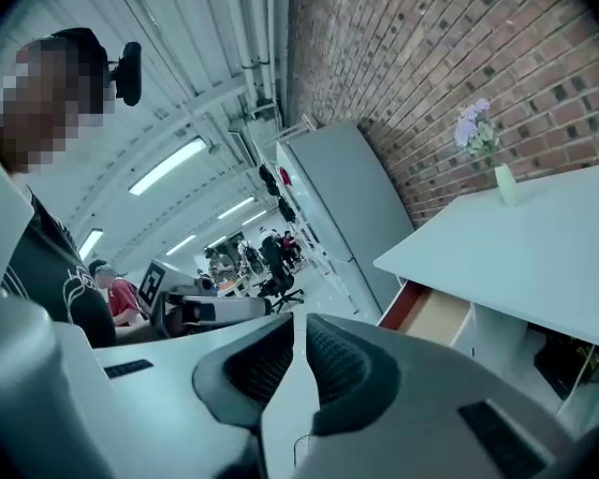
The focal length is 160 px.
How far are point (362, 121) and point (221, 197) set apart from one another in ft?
12.159

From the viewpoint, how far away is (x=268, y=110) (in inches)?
72.93

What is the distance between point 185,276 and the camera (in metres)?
0.205

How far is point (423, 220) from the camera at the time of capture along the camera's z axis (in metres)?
1.002

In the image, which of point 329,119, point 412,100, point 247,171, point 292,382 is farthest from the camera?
point 247,171

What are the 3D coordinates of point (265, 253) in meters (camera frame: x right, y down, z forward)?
(-0.526, 0.229, 2.481)

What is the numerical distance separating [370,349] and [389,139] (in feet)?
4.019

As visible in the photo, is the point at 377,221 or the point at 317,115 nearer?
the point at 377,221

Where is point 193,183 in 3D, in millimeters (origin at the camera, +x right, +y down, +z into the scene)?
(-2291, -1210, 3007)

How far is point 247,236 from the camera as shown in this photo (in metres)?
4.077

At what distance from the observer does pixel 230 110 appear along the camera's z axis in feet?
6.132

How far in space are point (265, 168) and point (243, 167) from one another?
2095 millimetres

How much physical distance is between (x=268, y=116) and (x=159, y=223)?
3593 mm

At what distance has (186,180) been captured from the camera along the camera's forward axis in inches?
109.42

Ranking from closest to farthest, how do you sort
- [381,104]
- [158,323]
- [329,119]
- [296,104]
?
[158,323] < [381,104] < [329,119] < [296,104]

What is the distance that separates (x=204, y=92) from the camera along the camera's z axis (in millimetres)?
1353

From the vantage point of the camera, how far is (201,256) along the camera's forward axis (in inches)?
155.33

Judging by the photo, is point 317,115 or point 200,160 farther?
point 200,160

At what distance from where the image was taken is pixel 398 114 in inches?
27.74

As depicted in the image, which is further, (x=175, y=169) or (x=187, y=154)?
(x=175, y=169)

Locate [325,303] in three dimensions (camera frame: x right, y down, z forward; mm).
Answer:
(364, 885, 2150)

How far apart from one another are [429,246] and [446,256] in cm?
10.2

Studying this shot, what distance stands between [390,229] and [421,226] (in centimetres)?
29.3
